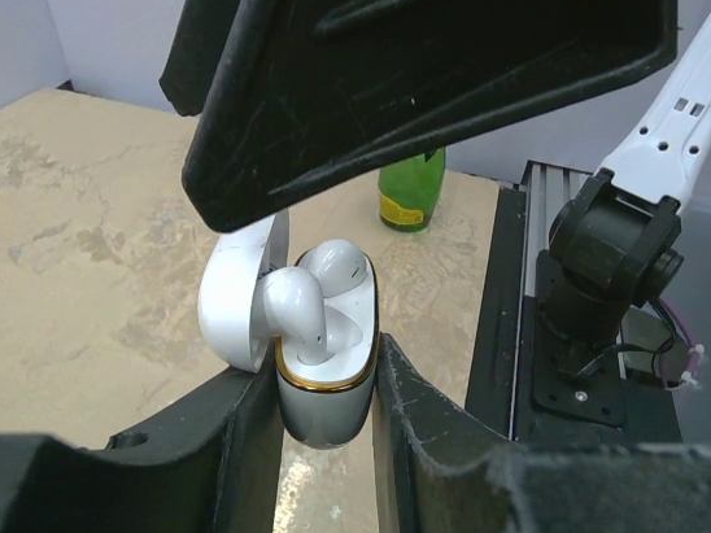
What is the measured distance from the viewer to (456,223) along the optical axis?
579 millimetres

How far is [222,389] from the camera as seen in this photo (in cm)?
9.6

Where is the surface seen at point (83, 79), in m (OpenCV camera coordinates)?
(-0.443, -0.304, 0.814)

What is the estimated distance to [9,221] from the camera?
0.532m

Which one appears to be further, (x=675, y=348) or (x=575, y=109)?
(x=575, y=109)

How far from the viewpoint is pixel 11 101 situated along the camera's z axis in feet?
2.382

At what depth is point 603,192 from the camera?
362mm

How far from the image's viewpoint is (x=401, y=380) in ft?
0.333

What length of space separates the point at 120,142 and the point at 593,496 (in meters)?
0.737

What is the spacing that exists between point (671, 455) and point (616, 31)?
70 mm

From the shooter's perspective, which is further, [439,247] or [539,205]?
[539,205]

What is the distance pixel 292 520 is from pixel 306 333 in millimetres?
274

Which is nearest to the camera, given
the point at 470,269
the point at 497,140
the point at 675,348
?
the point at 675,348

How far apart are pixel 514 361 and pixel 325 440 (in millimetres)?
364

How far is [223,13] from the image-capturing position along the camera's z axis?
14.7 cm

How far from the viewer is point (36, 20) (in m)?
0.733

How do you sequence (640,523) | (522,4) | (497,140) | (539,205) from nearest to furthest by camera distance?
(640,523), (522,4), (539,205), (497,140)

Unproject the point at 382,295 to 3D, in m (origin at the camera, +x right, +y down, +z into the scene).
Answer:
(0.026, 0.027, 0.487)

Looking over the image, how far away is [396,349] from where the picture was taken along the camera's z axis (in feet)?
0.411

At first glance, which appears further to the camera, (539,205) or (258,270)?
(539,205)

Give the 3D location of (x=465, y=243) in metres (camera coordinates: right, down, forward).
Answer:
(0.120, -0.026, 0.554)

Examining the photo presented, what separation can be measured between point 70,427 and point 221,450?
0.362 m

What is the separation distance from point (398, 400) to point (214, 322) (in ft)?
0.126
